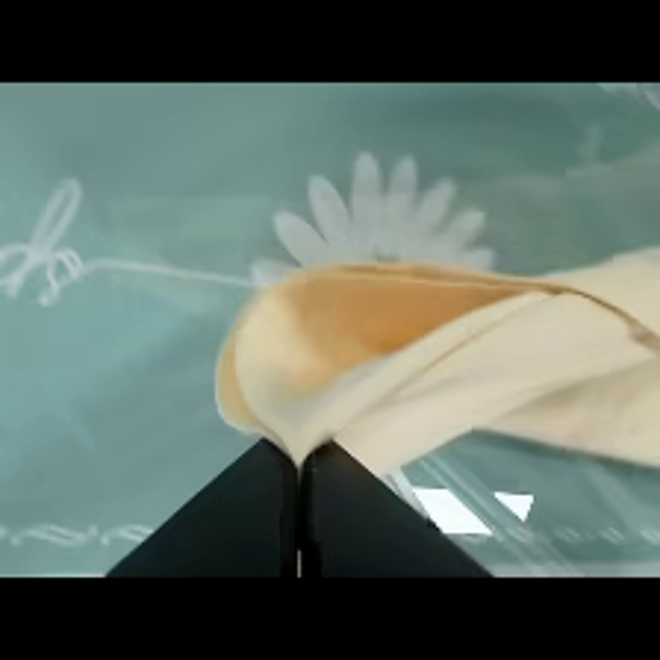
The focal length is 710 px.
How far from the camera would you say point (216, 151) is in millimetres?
261

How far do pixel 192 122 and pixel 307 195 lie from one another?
2.06 inches

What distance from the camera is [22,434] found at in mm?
267

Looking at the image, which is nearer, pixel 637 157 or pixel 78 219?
pixel 78 219

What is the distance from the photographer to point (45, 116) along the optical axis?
238mm

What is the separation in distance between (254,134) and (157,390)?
106mm

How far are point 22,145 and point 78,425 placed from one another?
4.13 inches

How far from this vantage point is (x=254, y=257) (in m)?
0.28

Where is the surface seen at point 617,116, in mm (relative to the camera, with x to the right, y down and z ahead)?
(141, -103, 322)

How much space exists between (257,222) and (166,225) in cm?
3.5

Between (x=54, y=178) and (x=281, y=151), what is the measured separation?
0.08 metres

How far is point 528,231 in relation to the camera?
1.058ft

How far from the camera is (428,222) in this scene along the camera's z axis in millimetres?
302

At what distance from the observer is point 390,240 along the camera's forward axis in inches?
11.73

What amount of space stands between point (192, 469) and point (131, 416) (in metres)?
0.04

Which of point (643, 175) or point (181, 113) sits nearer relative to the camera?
point (181, 113)

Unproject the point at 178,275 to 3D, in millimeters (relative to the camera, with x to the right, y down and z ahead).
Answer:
(-49, -25, 269)

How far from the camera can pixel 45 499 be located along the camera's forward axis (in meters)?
0.28

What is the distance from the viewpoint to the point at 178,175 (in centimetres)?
25.8

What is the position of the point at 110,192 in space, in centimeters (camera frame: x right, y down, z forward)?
(-7.0, -5.3, 25.2)

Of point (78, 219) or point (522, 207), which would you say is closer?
point (78, 219)
